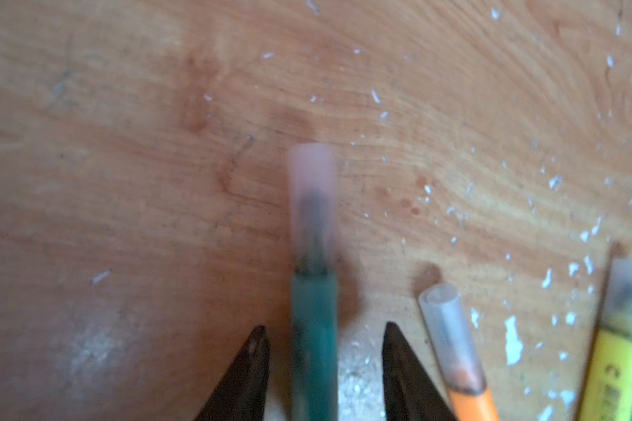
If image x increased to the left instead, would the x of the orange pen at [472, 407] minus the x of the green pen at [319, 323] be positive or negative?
Negative.
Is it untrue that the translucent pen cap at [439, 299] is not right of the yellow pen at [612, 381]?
No.
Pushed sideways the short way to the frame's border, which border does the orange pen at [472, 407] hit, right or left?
Right.
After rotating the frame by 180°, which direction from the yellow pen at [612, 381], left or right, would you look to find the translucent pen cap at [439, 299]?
Right.
